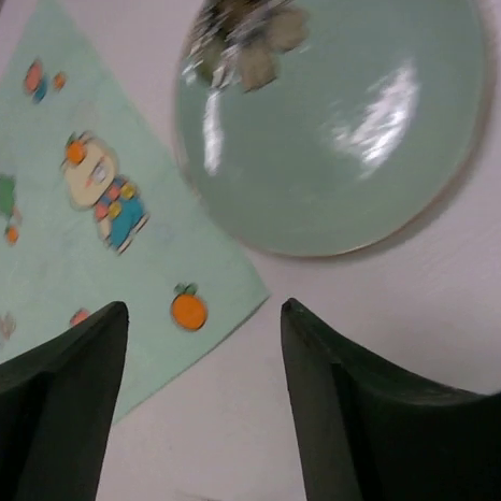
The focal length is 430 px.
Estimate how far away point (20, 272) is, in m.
0.475
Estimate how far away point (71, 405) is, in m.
0.094
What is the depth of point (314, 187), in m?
0.279
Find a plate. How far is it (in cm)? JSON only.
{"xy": [313, 165], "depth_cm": 27.8}
